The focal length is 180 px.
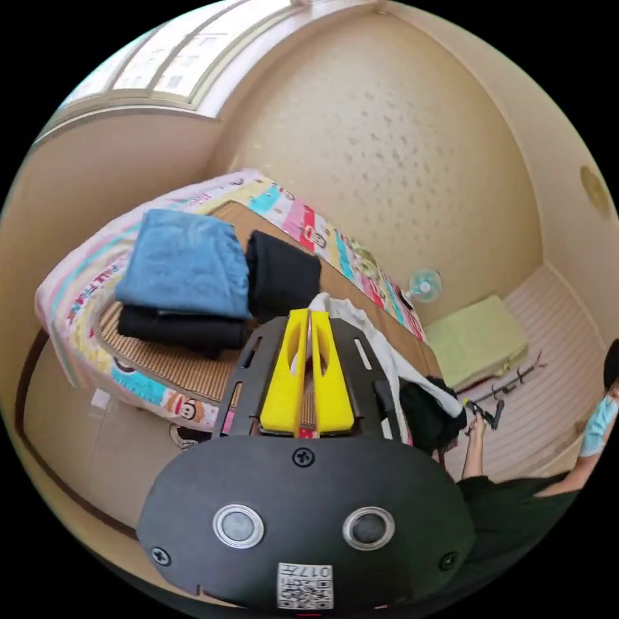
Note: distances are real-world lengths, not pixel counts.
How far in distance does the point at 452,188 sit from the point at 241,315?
2.031 m

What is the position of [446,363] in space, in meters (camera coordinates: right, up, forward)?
(1.740, -0.636, 1.961)

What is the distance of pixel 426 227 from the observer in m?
1.459

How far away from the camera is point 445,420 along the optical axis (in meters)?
0.719

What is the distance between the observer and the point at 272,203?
100.5 cm

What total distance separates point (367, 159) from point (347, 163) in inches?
6.58

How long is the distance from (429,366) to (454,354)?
111.7 cm

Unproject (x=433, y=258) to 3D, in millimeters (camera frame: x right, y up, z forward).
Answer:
(1291, 606, 1655)

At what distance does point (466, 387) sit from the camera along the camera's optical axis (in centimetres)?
177.2

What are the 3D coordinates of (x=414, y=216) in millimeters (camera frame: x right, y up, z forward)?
(952, 916, 1410)

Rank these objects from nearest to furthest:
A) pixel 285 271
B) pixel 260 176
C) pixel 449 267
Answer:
pixel 285 271 < pixel 260 176 < pixel 449 267

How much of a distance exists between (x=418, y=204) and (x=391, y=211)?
274mm

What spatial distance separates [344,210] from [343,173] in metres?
0.333

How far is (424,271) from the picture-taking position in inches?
62.23

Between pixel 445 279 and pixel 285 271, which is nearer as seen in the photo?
pixel 285 271

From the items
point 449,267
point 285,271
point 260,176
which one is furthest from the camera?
point 449,267

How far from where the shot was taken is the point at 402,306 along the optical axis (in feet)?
5.397

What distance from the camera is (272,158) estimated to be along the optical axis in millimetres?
1142

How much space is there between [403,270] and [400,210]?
0.649 metres

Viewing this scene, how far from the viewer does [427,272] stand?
1.562 metres

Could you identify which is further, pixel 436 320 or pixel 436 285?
pixel 436 320

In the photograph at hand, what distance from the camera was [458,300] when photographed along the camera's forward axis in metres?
1.975

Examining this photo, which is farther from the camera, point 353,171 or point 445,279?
point 445,279
